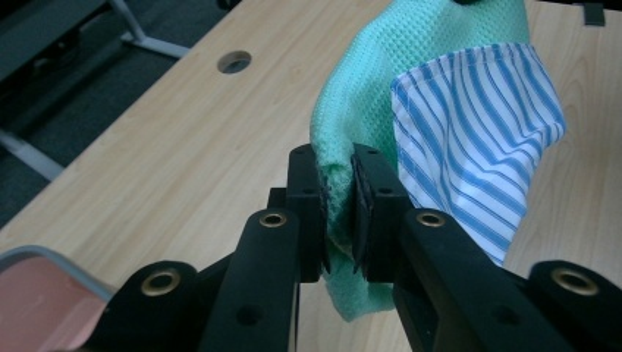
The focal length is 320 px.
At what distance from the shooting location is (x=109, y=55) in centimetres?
171.2

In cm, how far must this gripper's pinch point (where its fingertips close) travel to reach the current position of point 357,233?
2.7

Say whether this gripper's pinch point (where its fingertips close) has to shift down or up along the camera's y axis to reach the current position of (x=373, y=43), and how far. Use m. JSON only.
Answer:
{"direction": "up", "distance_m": 0.053}

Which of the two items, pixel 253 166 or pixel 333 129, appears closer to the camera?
pixel 333 129

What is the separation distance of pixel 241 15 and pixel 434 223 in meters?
0.524

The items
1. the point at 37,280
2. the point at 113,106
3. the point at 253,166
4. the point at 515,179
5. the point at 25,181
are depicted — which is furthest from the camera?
the point at 113,106

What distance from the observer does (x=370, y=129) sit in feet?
0.385

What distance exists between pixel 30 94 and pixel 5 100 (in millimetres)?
129

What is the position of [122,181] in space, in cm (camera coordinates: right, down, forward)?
(-21.4, 0.5, 35.9)

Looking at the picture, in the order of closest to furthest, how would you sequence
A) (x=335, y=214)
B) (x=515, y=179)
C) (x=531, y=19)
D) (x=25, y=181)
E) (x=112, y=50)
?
(x=335, y=214)
(x=515, y=179)
(x=531, y=19)
(x=25, y=181)
(x=112, y=50)

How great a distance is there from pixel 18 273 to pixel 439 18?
0.314 metres

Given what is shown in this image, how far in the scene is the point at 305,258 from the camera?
0.084 m

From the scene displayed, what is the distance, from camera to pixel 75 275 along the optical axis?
20.7 centimetres

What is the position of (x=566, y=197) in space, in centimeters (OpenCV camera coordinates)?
(22.5, 1.8, 27.7)

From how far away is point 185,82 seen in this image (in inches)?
17.13

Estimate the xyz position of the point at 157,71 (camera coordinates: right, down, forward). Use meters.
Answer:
(-0.765, -0.525, 1.578)

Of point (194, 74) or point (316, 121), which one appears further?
point (194, 74)

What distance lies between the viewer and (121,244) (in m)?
0.315

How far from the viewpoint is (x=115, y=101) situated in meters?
1.501

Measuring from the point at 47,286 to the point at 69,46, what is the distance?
2.041 metres

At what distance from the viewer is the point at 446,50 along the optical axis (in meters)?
0.125

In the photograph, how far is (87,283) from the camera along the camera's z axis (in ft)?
0.663

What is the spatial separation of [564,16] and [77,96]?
6.204 ft

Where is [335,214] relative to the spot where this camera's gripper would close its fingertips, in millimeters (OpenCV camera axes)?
(-3, 10, -17)

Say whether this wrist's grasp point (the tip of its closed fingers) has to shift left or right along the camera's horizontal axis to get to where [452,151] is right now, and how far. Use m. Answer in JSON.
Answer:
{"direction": "right", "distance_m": 0.045}

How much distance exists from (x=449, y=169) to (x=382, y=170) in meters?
0.046

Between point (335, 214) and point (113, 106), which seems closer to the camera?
point (335, 214)
